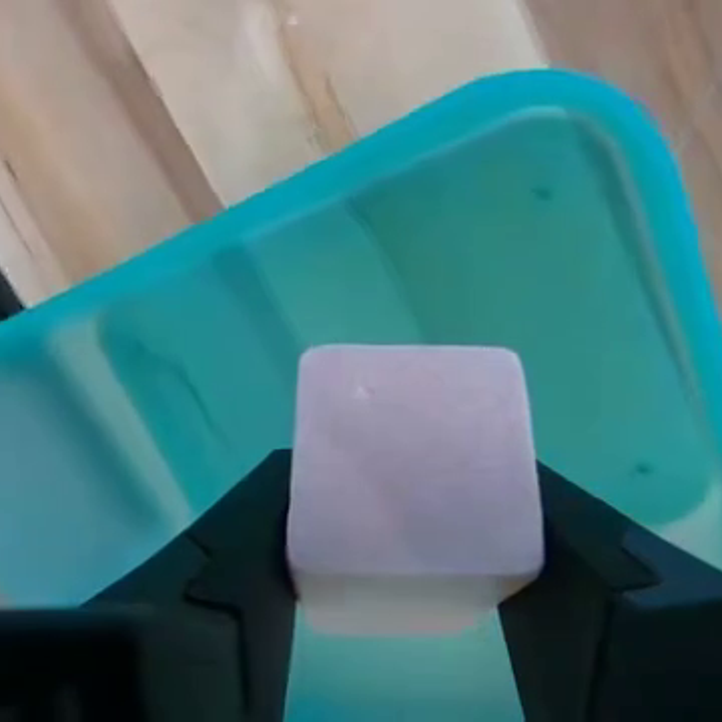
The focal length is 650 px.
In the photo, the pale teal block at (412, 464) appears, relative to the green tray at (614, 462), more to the left.
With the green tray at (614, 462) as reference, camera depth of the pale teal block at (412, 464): closer.
